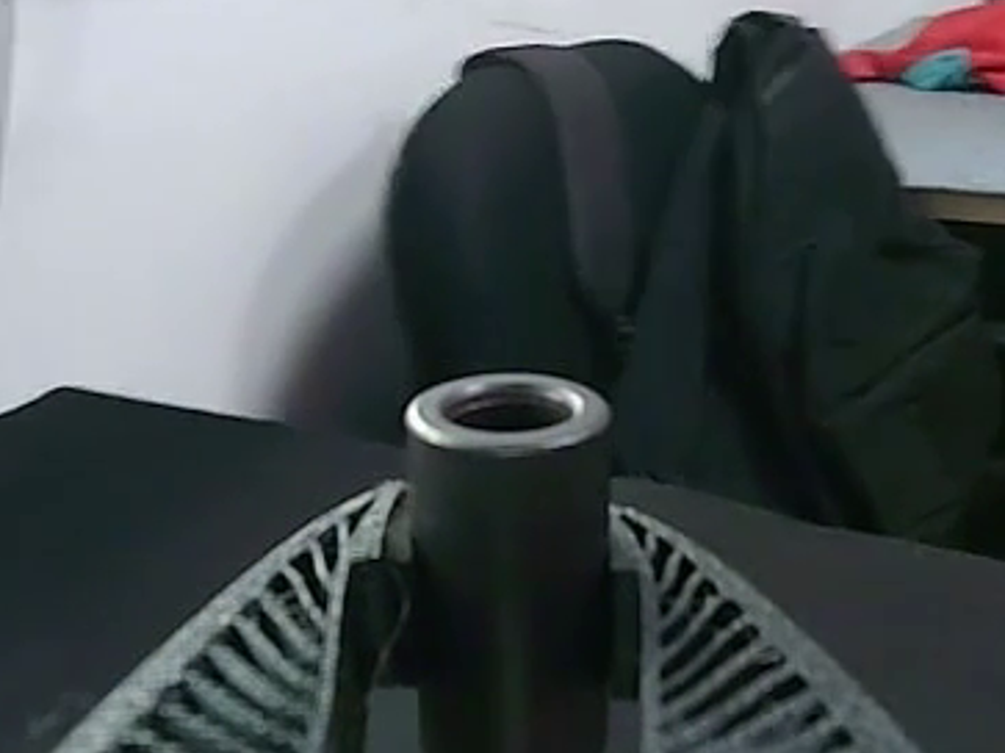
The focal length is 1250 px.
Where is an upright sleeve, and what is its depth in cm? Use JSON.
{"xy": [508, 557], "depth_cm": 11.9}
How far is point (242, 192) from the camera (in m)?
0.761
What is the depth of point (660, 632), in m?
0.111
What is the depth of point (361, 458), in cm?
54.0
